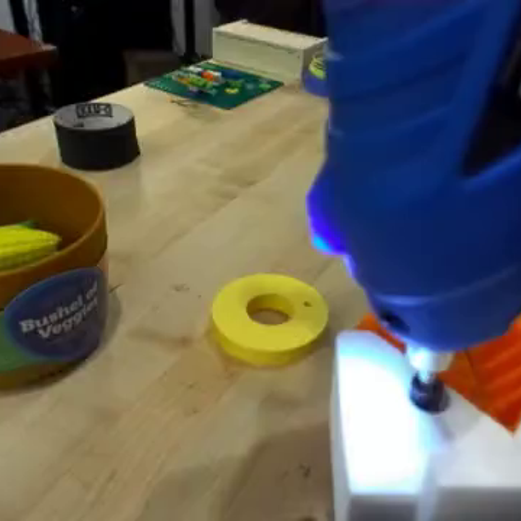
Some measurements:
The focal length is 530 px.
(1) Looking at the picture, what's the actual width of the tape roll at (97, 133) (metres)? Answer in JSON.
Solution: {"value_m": 0.085}
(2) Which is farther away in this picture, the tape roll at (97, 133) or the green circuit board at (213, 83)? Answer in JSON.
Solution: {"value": "green circuit board"}
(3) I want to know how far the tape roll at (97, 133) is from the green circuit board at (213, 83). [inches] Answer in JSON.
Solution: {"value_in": 13.3}
